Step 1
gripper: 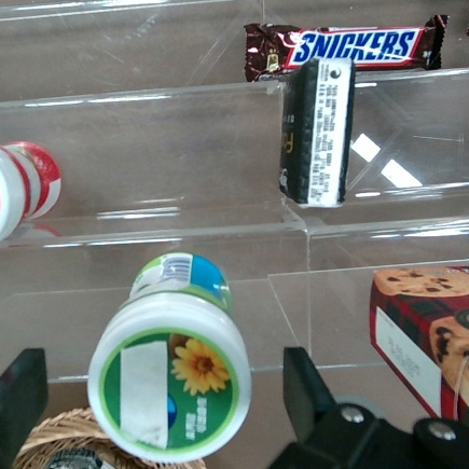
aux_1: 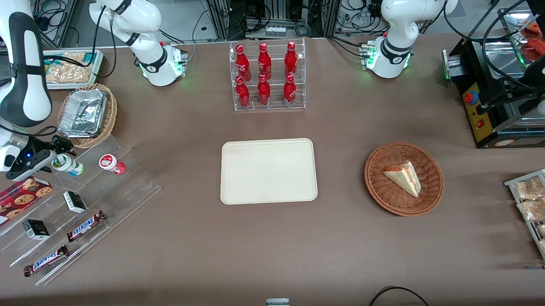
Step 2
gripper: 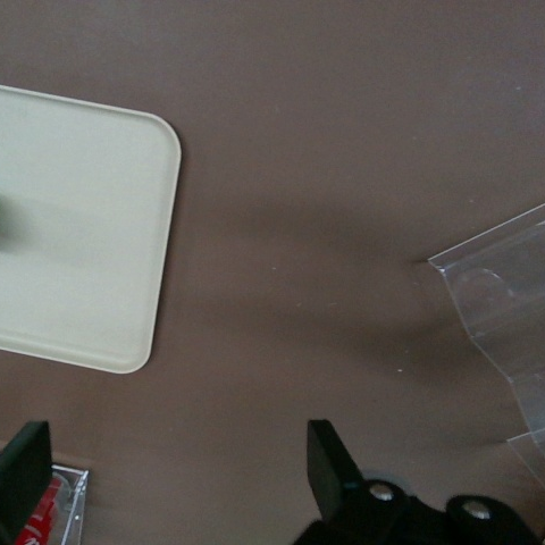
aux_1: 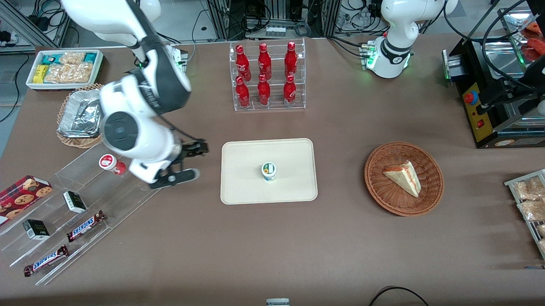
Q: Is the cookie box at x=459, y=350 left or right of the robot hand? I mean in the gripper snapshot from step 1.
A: Right
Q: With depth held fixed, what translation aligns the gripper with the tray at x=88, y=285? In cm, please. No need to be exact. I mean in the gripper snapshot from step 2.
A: Left 11 cm and up 0 cm
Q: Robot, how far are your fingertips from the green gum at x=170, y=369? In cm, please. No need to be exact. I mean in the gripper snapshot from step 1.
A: 2 cm
